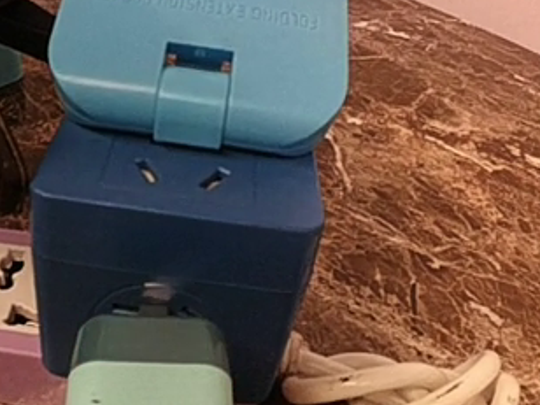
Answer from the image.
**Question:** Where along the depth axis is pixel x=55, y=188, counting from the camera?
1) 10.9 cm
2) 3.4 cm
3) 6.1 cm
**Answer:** 1

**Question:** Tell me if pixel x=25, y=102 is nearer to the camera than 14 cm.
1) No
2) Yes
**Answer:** 1

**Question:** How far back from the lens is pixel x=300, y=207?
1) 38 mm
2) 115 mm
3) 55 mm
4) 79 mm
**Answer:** 2

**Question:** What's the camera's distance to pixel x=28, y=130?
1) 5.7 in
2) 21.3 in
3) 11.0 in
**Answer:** 3

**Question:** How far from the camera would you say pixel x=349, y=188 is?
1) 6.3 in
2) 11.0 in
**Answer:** 2

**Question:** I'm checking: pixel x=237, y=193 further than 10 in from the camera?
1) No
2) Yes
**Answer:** 1

